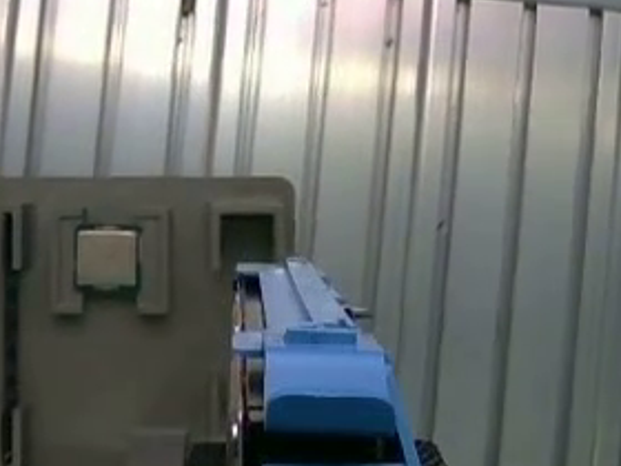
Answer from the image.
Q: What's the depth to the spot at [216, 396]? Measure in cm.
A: About 49.2 centimeters.
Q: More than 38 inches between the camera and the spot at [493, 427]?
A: No.
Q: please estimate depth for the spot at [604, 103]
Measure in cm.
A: About 52.5 centimeters.
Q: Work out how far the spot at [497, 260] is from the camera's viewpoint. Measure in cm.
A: About 52.5 centimeters.
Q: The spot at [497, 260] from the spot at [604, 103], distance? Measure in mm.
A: About 112 millimeters.
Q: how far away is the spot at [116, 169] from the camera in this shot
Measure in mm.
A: About 496 millimeters.
